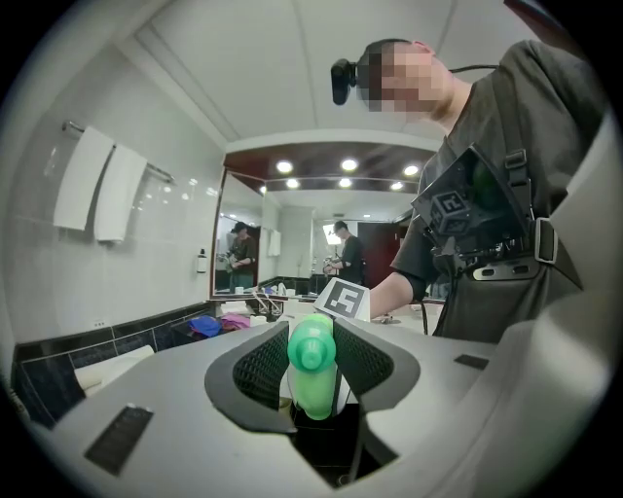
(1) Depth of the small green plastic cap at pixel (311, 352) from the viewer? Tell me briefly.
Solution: I'd estimate 0.08 m.
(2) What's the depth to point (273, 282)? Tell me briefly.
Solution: It's about 2.30 m away.
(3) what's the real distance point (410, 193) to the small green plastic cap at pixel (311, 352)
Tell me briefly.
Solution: About 1.62 m, straight-line.
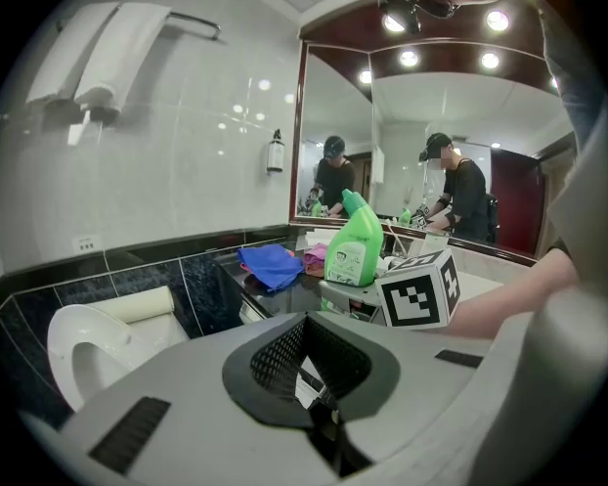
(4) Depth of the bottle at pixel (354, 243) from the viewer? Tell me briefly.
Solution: I'd estimate 0.21 m.
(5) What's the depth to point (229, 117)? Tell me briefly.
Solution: It's about 0.37 m away.
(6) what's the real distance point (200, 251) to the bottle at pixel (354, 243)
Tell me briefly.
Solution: About 0.48 m, straight-line.
